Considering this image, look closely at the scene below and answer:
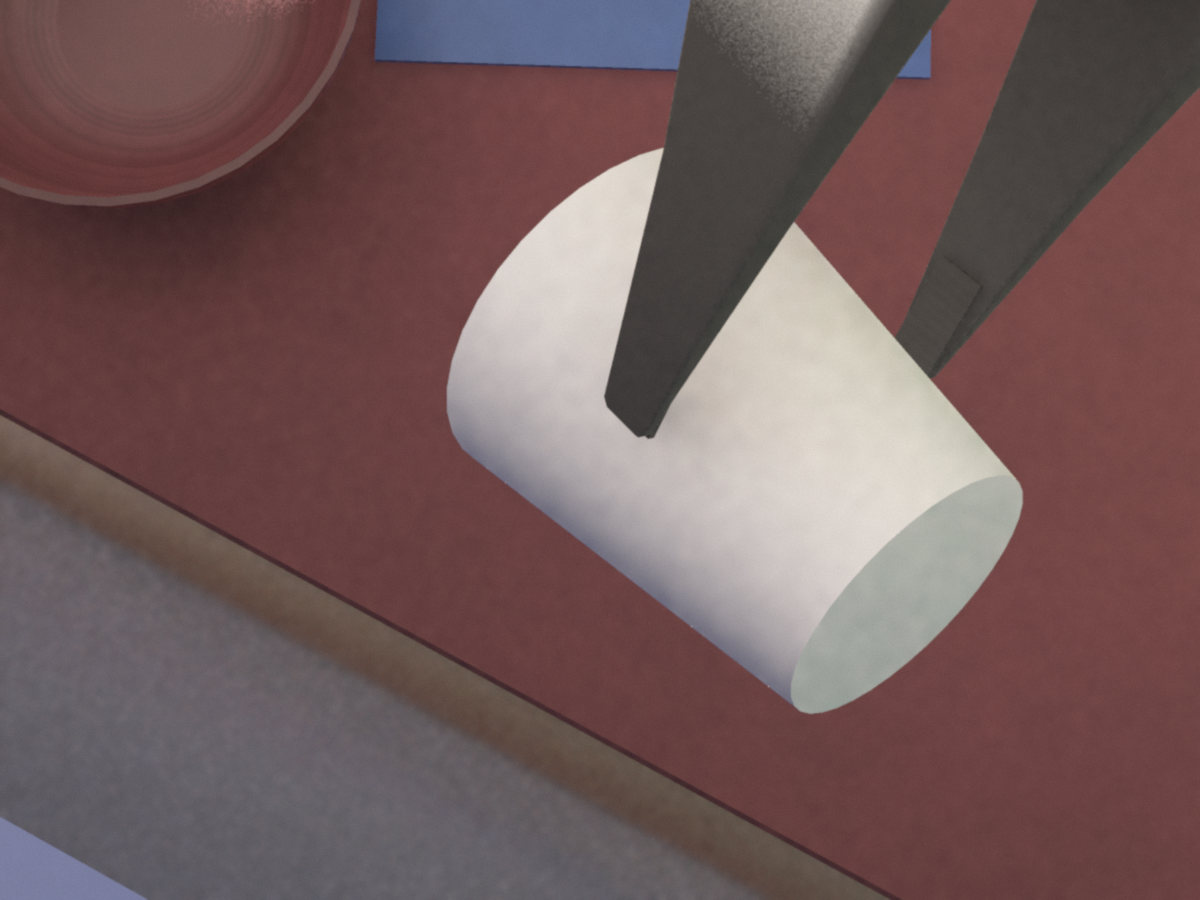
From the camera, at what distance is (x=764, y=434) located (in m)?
0.33

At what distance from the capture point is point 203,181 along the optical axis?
1.866ft

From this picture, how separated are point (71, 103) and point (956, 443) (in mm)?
411

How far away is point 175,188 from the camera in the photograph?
568mm

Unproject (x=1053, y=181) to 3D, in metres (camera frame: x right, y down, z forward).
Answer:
(0.095, -0.056, 0.365)

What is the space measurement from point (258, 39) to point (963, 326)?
343 millimetres

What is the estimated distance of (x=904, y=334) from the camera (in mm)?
395

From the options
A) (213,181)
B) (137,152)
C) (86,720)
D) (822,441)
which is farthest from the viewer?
(137,152)

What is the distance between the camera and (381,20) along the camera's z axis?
636mm

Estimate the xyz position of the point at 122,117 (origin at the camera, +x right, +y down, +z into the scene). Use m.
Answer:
(-0.173, -0.120, 0.629)

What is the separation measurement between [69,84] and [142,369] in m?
0.11

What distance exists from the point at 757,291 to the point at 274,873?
16.5 cm

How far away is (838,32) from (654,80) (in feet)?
1.24

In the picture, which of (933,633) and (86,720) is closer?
(86,720)

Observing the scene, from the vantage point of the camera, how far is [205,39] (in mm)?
634

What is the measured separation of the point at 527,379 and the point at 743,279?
0.227ft

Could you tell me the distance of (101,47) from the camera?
634 millimetres

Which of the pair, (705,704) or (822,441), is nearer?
(822,441)

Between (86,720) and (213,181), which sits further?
(213,181)

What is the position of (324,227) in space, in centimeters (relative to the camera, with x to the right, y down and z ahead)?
(-10.0, -8.1, 62.9)

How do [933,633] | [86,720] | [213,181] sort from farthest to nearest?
[213,181]
[933,633]
[86,720]

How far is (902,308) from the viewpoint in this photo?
62.5cm

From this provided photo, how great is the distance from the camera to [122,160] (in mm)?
618
